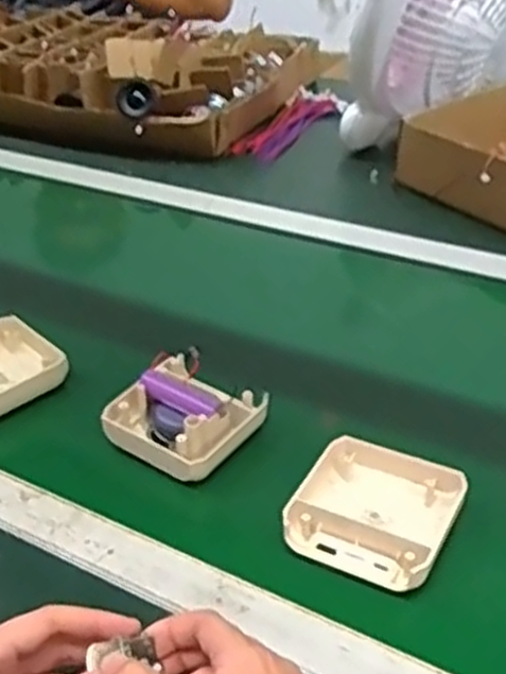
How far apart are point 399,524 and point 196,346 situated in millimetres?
220

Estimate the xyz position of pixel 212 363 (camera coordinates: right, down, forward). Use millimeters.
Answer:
(-32, 21, 658)

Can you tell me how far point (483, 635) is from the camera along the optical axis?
22.25 inches

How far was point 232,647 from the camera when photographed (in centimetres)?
38.7

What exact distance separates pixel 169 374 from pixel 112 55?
1.882ft

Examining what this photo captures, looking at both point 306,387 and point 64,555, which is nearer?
point 64,555

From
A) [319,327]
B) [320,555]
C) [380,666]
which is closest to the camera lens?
[380,666]

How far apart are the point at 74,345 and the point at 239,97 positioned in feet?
1.521

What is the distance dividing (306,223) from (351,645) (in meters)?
0.486

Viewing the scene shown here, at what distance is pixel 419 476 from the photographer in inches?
21.65

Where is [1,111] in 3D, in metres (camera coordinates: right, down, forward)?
(-0.328, -0.290, 1.113)

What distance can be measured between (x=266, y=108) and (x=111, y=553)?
72.6 cm

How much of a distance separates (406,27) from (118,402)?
625mm

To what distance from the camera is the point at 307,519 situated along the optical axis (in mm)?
518

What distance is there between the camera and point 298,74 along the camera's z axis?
45.68 inches

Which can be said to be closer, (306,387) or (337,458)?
(337,458)

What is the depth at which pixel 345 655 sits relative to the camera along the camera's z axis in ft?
1.497

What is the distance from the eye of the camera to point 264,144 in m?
1.057

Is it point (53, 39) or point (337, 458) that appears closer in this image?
point (337, 458)

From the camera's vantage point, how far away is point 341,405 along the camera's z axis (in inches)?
24.06

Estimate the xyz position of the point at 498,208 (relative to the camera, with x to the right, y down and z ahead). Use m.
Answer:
(0.224, -0.116, 0.818)

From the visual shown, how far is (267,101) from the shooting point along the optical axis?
3.596ft

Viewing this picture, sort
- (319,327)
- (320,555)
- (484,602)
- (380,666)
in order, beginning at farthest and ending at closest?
1. (319,327)
2. (484,602)
3. (320,555)
4. (380,666)
